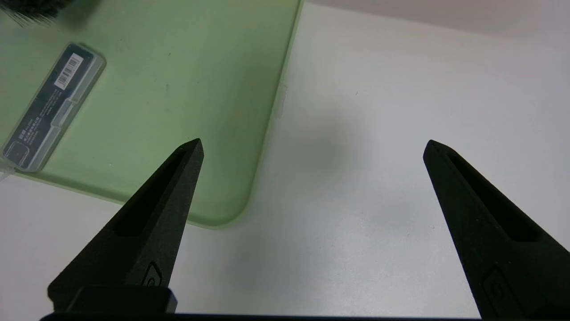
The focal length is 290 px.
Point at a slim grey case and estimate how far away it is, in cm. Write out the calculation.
Pixel: (51, 109)
Edges: (16, 167), (89, 49)
Span in the image = √((89 - 16)² + (167 - 49)²) = 139 px
True span ≈ 12.7 cm
Depth = focal length × true span / span in the image = 290 × 12.7 / 139 = 26.5 cm
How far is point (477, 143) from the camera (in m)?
0.250
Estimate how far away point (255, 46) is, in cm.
27.4
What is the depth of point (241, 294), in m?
0.250
